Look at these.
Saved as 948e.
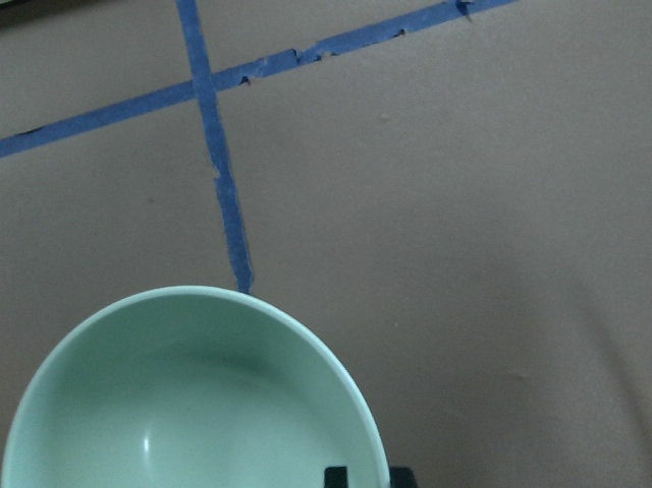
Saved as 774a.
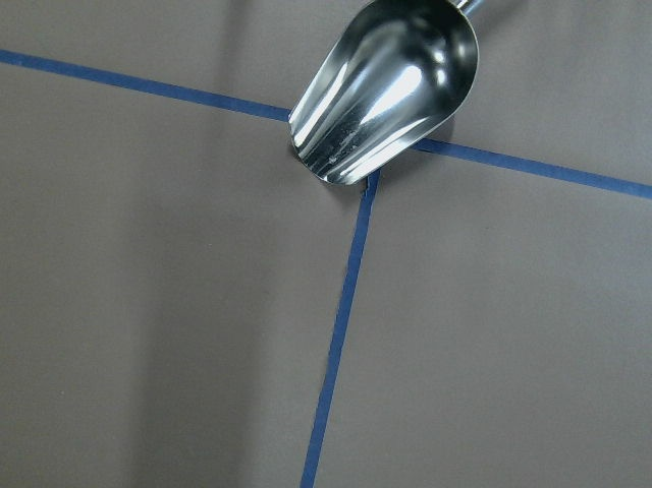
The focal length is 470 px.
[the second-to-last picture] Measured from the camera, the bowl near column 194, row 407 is 7.8 inches away.
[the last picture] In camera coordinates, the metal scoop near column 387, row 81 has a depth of 13.5 inches.
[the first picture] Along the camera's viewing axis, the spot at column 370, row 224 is 8.4 inches out.
